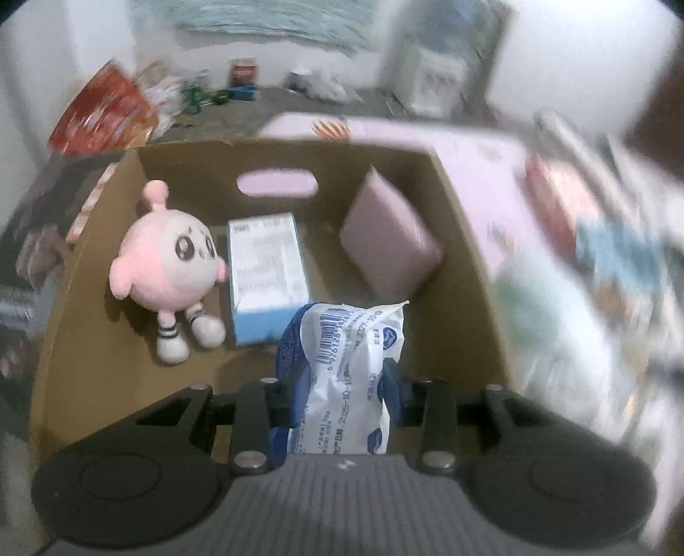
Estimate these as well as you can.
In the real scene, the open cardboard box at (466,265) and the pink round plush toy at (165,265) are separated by 217 millimeters, point to point.
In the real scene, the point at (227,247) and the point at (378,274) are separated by 155 millimeters, point to point.
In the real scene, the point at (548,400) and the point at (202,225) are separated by 300 millimeters, point to point.
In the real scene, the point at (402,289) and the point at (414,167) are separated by 117 millimeters, point to point.
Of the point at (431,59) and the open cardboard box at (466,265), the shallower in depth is the open cardboard box at (466,265).
